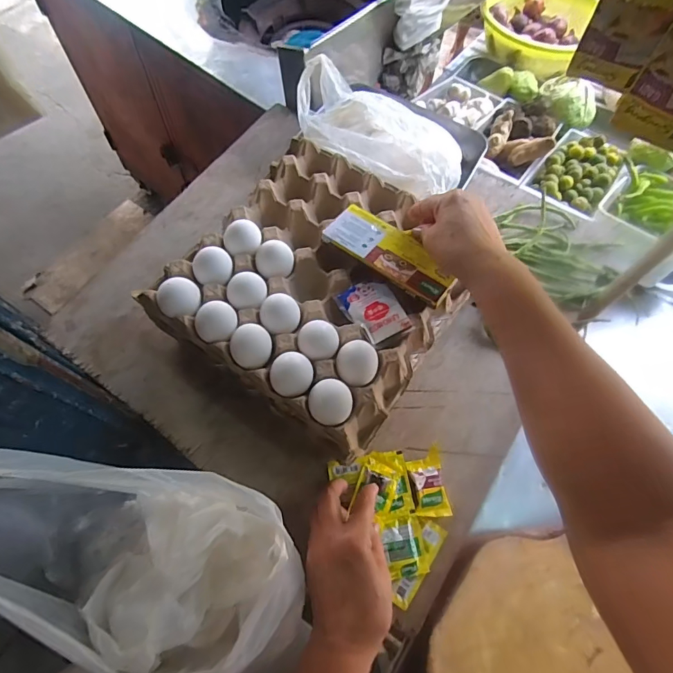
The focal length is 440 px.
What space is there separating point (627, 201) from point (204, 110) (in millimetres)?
870

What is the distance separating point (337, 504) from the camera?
421 mm

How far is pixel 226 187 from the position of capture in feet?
2.20

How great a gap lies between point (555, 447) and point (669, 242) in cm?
31.0

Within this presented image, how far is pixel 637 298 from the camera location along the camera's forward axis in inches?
29.09

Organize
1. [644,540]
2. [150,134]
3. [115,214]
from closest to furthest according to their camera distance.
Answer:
[644,540]
[150,134]
[115,214]

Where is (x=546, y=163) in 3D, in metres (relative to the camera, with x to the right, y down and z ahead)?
(0.362, -0.298, 0.759)

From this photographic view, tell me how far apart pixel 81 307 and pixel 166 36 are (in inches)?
25.18

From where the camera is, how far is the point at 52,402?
37.3cm

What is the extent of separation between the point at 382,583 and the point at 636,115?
1.494ft

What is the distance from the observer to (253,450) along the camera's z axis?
51.3 cm

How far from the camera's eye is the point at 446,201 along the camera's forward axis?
42.6 centimetres

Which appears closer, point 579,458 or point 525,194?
point 579,458

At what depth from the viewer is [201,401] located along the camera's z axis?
0.53m

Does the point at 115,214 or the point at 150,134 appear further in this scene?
the point at 115,214

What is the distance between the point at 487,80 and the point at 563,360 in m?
0.83

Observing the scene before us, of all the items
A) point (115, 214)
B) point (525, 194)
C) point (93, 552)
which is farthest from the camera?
point (115, 214)

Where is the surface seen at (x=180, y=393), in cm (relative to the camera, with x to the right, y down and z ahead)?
(-18.9, 6.9, 53.3)

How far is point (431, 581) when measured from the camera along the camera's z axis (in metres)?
0.45

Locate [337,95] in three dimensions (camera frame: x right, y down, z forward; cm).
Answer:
(0.2, -35.6, 64.9)

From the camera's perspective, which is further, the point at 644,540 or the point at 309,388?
the point at 309,388

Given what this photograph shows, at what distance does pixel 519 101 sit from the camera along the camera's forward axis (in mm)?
883

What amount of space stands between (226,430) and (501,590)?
0.36 m
